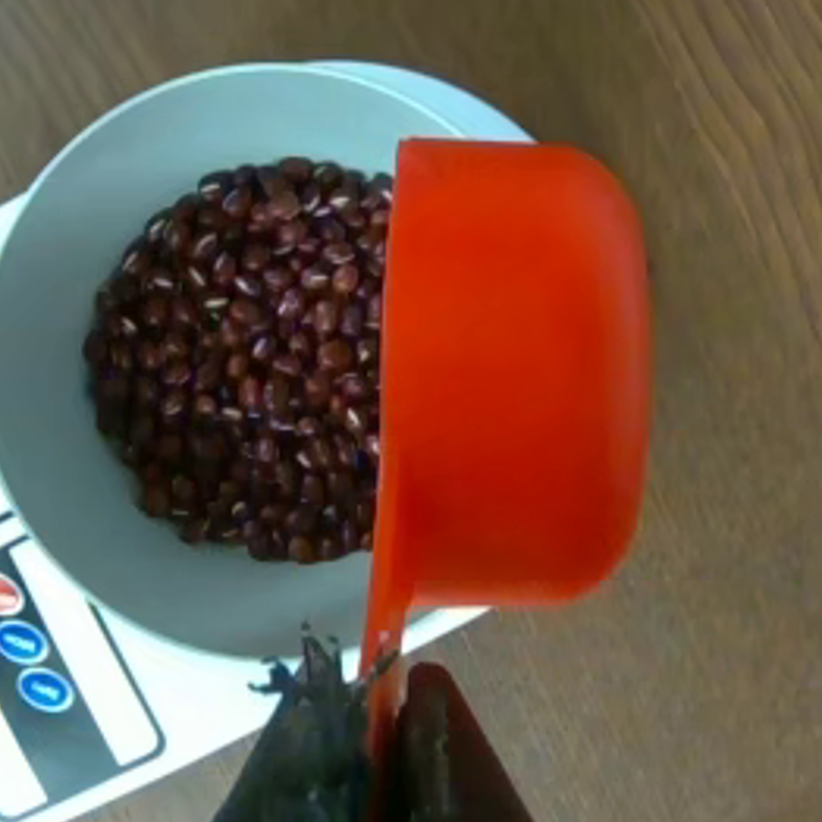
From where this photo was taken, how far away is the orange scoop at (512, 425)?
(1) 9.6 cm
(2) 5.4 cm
1
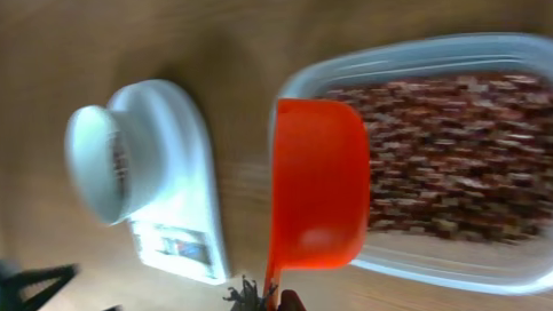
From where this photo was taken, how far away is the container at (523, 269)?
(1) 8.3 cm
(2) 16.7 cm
2
